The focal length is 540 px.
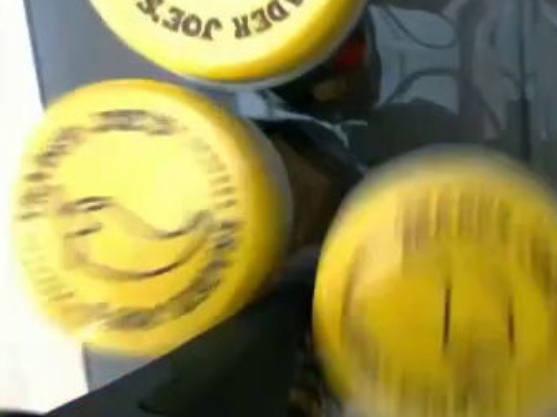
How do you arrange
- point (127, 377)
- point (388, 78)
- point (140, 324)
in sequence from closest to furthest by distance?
1. point (127, 377)
2. point (140, 324)
3. point (388, 78)

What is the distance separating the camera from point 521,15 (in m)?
0.181

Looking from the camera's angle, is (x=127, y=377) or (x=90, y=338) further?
(x=90, y=338)

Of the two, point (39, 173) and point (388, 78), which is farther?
point (388, 78)

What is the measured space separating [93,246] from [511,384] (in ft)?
0.234

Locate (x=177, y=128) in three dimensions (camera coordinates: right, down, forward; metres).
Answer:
(-0.015, -0.013, 0.090)

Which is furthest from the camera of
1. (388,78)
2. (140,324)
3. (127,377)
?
(388,78)

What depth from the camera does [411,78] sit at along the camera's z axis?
7.46 inches

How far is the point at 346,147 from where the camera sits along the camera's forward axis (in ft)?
0.641

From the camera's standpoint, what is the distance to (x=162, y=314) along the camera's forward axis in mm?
93

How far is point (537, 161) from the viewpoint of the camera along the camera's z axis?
185mm

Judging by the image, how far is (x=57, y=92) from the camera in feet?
0.707

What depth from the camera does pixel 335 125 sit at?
195 millimetres

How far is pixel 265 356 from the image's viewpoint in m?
0.087

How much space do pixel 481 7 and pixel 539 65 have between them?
2.9cm

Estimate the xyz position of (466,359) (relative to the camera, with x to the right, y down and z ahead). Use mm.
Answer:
(29, 24, 80)

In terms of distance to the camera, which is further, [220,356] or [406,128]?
[406,128]

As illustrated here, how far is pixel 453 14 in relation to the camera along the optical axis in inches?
7.28

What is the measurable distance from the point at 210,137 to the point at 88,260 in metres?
0.029

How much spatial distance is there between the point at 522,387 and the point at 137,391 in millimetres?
57

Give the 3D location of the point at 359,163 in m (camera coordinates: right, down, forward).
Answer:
(0.030, -0.016, 0.195)

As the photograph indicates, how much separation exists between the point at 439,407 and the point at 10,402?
8.19 inches
